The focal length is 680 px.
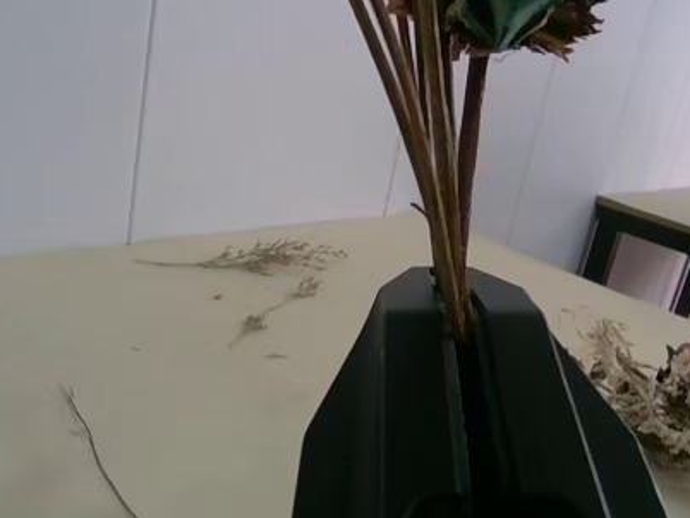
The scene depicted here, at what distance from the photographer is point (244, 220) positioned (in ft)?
2.538

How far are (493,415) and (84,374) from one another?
403 mm

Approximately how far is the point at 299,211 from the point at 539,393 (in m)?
0.776

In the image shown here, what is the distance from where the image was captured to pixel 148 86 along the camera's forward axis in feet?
2.059

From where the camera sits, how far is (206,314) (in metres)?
0.541

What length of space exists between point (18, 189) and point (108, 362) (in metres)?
0.217

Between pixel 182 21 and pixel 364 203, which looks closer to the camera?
pixel 182 21

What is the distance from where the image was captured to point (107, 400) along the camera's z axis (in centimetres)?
40.2

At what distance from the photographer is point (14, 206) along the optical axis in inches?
22.82

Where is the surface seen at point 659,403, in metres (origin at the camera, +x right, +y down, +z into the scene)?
(0.206, 0.096, 0.430)

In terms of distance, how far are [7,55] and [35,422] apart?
1.011 ft

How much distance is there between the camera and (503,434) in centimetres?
6.3

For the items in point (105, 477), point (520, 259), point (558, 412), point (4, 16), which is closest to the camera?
point (558, 412)

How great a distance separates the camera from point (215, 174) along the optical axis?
2.360 feet

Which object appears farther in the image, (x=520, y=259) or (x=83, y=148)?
(x=520, y=259)

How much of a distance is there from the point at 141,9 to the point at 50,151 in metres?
0.146

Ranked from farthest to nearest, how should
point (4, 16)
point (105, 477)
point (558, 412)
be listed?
point (4, 16) > point (105, 477) > point (558, 412)

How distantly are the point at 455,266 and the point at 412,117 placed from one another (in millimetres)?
20

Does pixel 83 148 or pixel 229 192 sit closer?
pixel 83 148

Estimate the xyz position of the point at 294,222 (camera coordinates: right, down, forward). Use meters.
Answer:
(-0.062, -0.045, 0.837)

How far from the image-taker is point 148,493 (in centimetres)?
33.2

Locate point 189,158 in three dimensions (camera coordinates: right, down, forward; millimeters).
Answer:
(-155, -101, 688)

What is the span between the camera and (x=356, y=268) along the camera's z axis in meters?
0.716
